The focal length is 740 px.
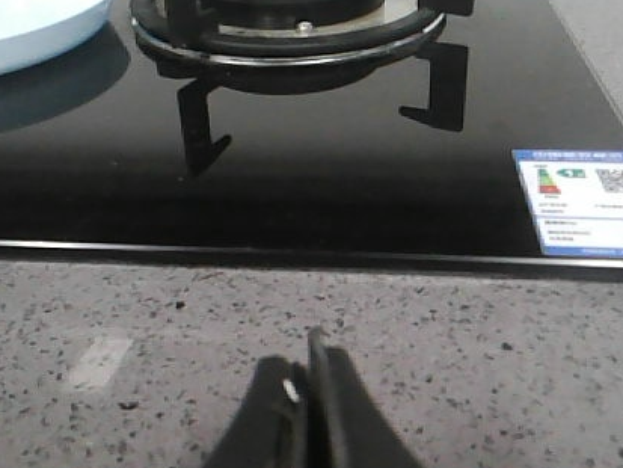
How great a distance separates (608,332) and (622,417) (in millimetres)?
30

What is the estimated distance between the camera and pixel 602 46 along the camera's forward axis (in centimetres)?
38.6

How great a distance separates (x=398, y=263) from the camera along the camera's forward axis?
225 mm

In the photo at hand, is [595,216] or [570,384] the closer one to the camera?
[570,384]

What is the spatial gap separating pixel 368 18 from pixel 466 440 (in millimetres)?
264

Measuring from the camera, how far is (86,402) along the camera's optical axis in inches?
7.36

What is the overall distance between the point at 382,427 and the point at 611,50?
346 mm

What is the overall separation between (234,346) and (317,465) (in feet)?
0.370

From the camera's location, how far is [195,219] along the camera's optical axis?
24.5 centimetres

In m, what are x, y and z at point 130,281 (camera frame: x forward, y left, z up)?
(0.227, 0.055, -0.015)

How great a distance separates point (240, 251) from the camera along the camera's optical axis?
9.11 inches

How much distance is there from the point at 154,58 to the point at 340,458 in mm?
318

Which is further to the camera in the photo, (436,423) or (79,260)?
(79,260)

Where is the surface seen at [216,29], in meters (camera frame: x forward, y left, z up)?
(0.370, 0.048, 0.103)

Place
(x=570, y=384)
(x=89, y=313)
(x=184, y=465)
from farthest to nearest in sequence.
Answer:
(x=89, y=313) → (x=570, y=384) → (x=184, y=465)

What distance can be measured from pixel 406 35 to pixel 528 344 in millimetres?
214

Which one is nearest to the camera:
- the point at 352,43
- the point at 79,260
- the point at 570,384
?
the point at 570,384

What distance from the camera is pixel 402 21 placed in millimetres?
375

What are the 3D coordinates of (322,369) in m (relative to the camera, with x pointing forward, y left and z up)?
(0.105, -0.001, -0.019)

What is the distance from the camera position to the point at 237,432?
0.089m

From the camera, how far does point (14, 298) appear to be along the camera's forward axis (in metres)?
0.220

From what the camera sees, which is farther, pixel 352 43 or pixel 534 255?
pixel 352 43

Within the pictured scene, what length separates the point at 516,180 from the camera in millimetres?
261
